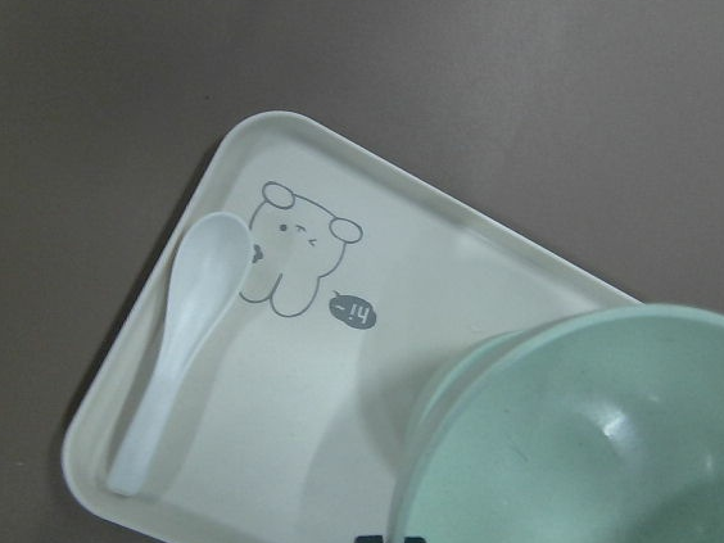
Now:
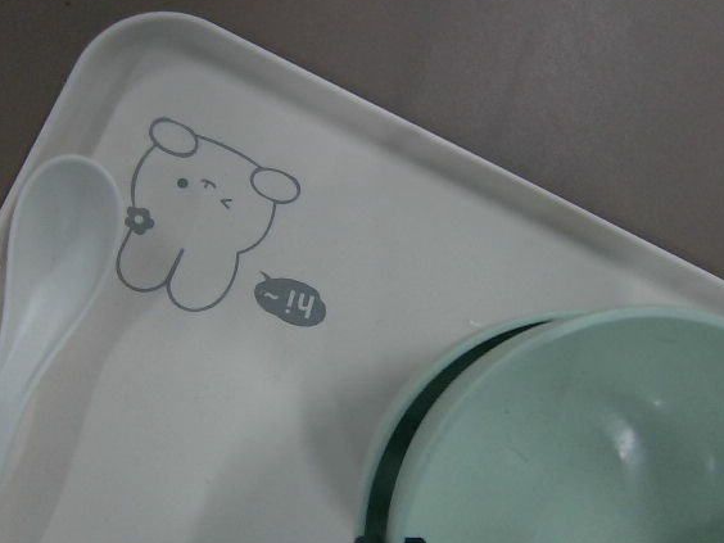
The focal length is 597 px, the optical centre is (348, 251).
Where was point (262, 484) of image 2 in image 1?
[330, 438]
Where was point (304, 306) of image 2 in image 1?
[362, 315]
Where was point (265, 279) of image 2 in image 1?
[336, 295]
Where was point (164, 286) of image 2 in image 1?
[268, 299]
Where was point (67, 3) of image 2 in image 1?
[204, 96]
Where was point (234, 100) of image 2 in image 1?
[319, 170]
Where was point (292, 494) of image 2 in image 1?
[349, 445]
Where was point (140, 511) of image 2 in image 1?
[248, 455]
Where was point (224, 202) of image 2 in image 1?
[310, 241]
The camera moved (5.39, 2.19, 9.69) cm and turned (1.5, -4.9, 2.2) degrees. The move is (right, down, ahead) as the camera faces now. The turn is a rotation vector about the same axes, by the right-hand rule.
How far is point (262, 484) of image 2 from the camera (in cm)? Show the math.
Same point in image 1: (330, 438)
Lens distortion: small
Without the rotation = (330, 438) rotated by (-1.5, 4.9, -2.2) degrees = (389, 455)
Parallax in x = 389 - 262 = 127 px
Pixels from centre = 389 - 348 = 41 px
Depth = (focal length * move right - pixels from centre * move ahead) / parallax = (597 * 5.39 - 41 * 9.69) / 127 = (3217.83 - 397.29) / 127 = 2820.54 / 127 = 22.2 cm
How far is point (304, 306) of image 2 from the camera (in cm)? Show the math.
Same point in image 1: (362, 315)
Lens distortion: small
Without the rotation = (362, 315) rotated by (-1.5, 4.9, -2.2) degrees = (416, 330)
Parallax in x = 416 - 304 = 112 px
Pixels from centre = 416 - 348 = 68 px
Depth = (focal length * move right - pixels from centre * move ahead) / parallax = (597 * 5.39 - 68 * 9.69) / 112 = (3217.83 - 658.92) / 112 = 2558.91 / 112 = 22.8 cm
